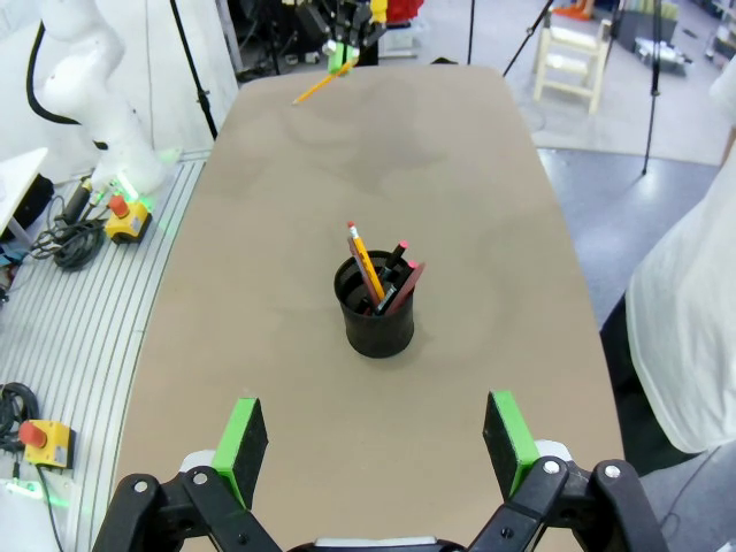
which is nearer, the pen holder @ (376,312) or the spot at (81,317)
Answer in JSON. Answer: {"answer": "pen holder @ (376,312)"}
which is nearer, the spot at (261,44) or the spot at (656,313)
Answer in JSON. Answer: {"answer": "spot at (656,313)"}
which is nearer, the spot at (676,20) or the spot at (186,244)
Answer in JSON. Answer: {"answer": "spot at (186,244)"}
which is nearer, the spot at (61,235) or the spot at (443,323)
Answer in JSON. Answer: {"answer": "spot at (443,323)"}
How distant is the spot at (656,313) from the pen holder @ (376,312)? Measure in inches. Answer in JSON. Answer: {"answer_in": 16.5}
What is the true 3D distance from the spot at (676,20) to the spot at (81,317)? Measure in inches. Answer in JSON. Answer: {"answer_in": 201.7}
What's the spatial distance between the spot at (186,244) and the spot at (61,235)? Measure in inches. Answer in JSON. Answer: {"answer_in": 18.8}
